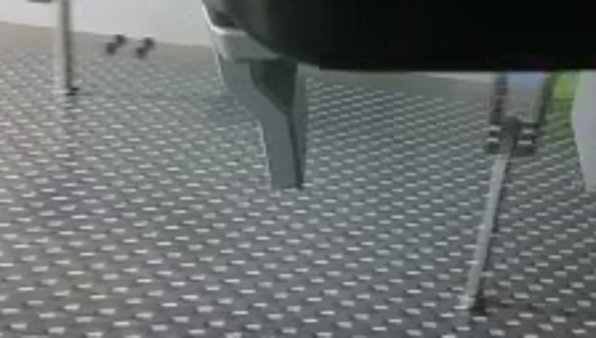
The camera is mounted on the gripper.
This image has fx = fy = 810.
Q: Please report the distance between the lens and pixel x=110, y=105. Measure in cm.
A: 71 cm
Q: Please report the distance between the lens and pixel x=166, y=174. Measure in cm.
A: 61 cm
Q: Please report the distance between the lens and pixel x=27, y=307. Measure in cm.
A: 46 cm
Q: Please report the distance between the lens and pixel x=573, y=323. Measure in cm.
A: 48 cm
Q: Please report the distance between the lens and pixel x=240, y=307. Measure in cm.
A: 47 cm
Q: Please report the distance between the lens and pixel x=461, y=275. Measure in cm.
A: 52 cm
